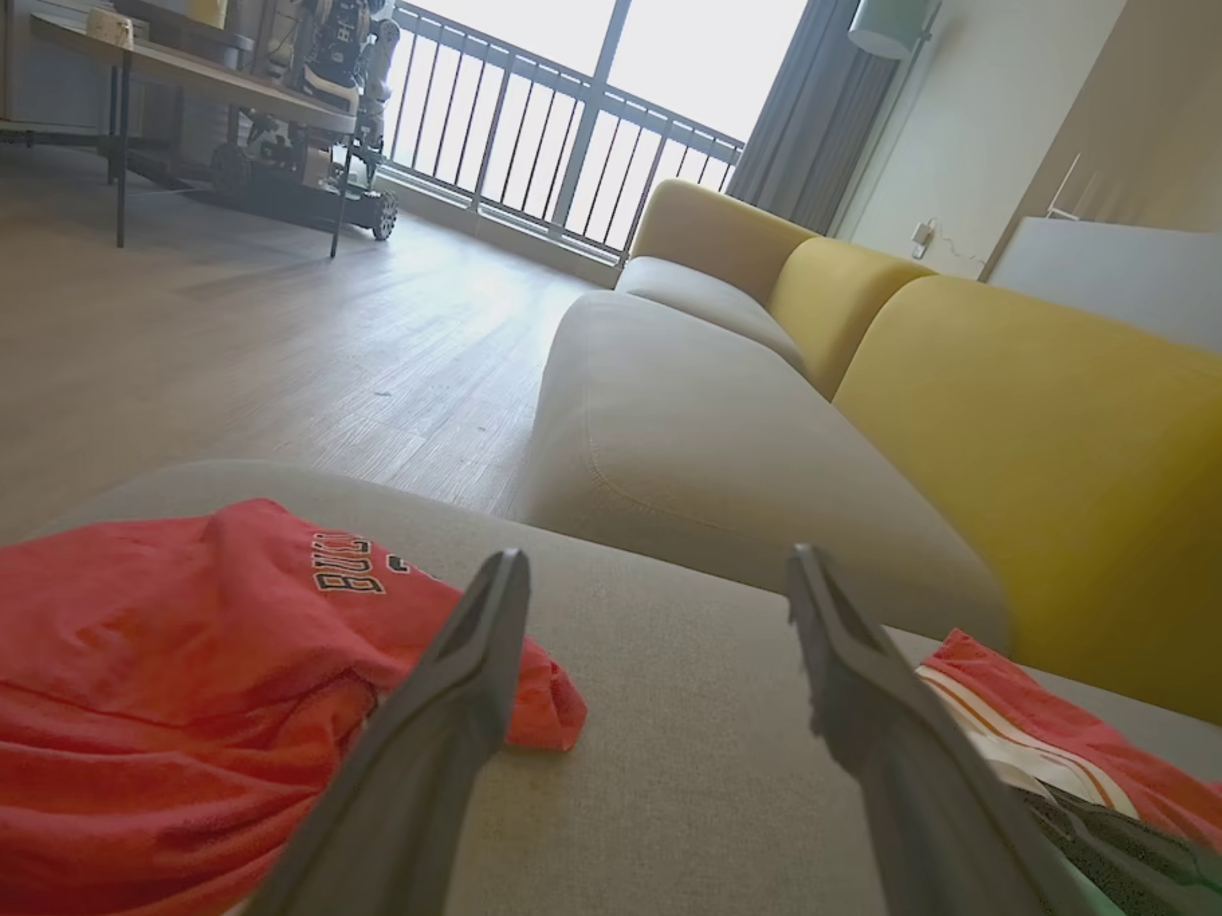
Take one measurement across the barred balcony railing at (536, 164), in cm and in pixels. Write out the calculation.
True size: about 72.7 cm
Opposite edges: (514, 219), (574, 71)
Size in pixels = sqrt((574 - 514)^2 + (219 - 71)^2) = 160 px
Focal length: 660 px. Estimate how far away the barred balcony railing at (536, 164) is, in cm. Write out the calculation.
Depth = focal length * true size / size in pixels = 660 * 72.7 / 160 = 299.9 cm
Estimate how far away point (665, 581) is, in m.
0.44
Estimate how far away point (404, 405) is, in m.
1.35
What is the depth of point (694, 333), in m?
1.36
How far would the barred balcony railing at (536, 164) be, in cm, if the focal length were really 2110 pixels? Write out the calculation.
Depth = focal length * true size / size in pixels = 2110 * 72.7 / 160 = 958.7 cm
